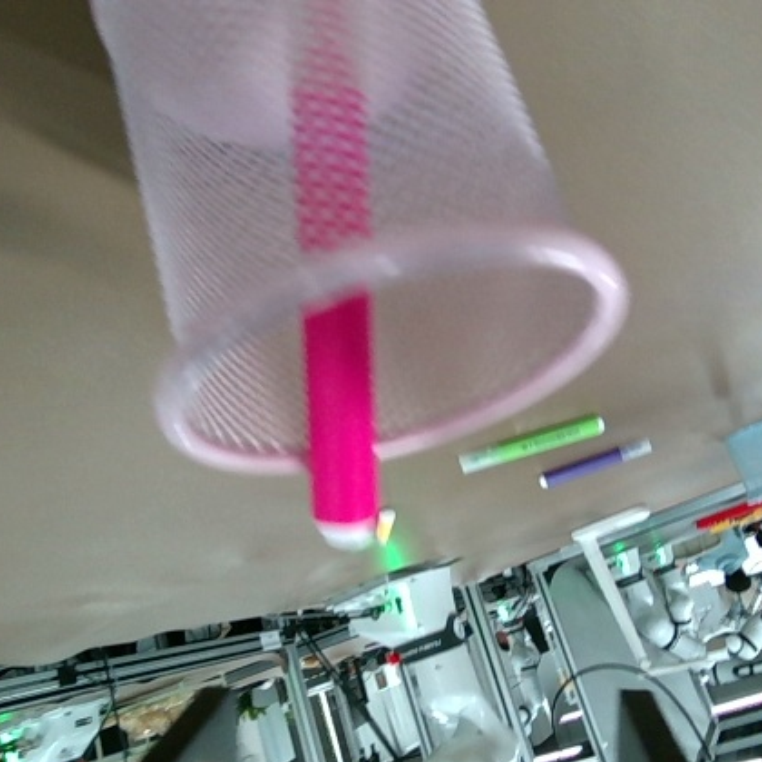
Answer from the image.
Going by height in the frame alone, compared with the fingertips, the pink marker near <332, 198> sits higher.
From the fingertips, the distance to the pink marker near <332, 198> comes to 0.117 metres.
